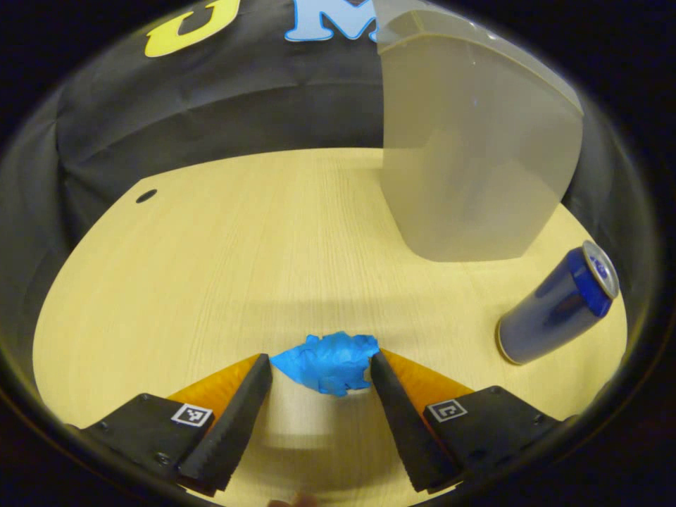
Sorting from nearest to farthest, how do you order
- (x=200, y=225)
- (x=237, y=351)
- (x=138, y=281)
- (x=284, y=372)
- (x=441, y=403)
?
(x=441, y=403) < (x=284, y=372) < (x=237, y=351) < (x=138, y=281) < (x=200, y=225)

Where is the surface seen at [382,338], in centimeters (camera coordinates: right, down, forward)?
(3.7, 7.6, 16.5)

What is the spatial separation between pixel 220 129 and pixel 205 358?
587mm

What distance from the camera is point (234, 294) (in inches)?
7.55

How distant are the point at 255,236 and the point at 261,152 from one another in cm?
40.9

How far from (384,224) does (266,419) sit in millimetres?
255

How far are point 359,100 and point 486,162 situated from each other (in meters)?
0.45

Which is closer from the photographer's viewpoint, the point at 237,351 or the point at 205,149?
the point at 237,351

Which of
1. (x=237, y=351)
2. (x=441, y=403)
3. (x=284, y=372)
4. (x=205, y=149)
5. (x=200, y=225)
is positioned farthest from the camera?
(x=205, y=149)

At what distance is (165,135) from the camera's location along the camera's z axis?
408 mm

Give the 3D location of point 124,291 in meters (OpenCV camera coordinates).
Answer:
(-0.264, 0.053, 0.181)

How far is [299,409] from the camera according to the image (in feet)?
0.39

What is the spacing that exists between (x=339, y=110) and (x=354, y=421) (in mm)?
617

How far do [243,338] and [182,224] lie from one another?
228mm

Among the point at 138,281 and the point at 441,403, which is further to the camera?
the point at 138,281

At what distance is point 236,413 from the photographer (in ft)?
0.22

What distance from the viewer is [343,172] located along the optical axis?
37.1cm

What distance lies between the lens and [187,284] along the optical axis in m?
0.20

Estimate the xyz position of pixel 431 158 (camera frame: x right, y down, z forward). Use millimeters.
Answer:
(75, -84, 152)

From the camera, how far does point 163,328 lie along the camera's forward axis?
0.516ft

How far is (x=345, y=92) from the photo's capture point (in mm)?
405

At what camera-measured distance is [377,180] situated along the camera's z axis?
354 millimetres

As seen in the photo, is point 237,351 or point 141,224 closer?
point 237,351
